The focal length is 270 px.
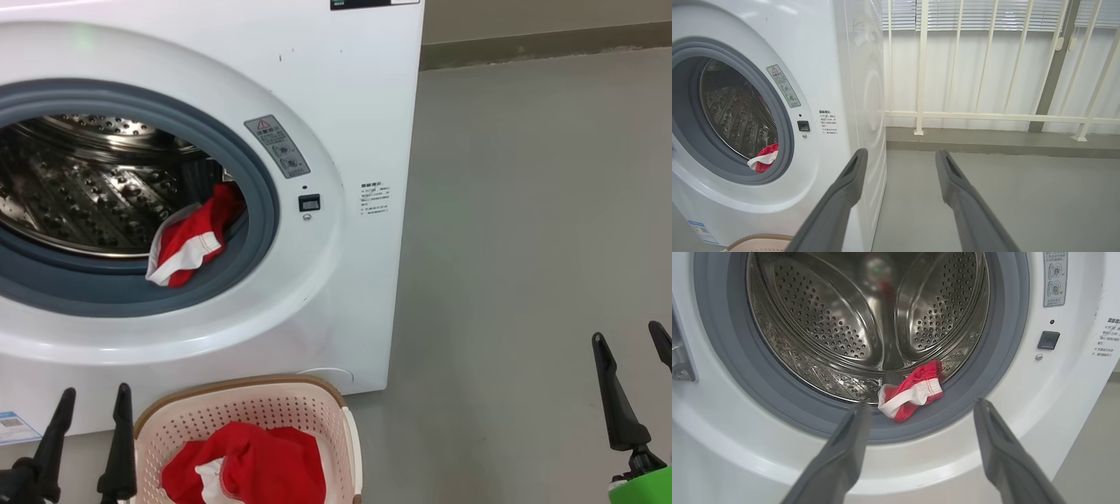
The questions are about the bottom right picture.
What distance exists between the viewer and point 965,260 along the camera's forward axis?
601 mm

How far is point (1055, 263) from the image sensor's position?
270 mm

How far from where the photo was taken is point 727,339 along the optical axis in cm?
29.7

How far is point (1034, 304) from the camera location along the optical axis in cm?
29.3

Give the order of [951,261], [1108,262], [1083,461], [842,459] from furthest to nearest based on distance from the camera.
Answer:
[1083,461], [951,261], [1108,262], [842,459]

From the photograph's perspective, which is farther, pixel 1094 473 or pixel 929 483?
pixel 1094 473

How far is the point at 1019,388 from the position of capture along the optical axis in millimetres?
349

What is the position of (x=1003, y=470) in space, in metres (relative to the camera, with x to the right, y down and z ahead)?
(0.030, 0.026, 0.071)

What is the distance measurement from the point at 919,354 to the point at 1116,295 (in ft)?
1.614

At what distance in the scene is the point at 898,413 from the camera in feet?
1.230

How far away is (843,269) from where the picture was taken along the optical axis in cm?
61.2

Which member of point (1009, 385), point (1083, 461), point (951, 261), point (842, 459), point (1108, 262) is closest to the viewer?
point (842, 459)

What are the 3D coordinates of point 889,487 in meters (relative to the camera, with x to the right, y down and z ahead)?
(-0.009, 0.169, 0.405)

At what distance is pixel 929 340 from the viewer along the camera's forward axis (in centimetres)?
70.9

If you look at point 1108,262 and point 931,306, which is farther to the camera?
point 931,306

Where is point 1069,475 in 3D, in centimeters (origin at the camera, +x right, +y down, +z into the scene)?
(54.4, 30.7, 76.2)

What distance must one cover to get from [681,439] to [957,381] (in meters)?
0.359

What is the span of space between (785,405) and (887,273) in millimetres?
396

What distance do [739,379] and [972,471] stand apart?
1.100 feet

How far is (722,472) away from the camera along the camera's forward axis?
364mm

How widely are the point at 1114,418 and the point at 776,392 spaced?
1.337 m

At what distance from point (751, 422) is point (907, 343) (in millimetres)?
440
